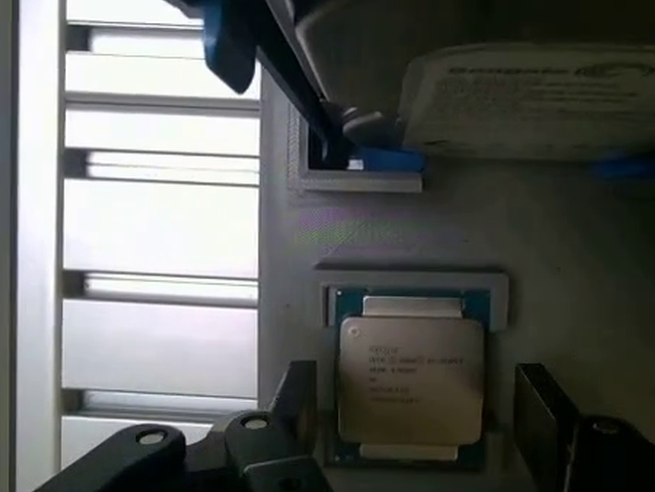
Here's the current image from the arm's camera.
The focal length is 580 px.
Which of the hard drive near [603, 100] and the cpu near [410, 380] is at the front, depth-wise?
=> hard drive
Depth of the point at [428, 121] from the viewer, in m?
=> 0.098
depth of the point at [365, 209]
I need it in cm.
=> 17.6
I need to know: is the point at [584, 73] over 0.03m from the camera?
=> yep
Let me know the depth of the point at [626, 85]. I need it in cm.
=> 6.5
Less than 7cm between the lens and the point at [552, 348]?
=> nope
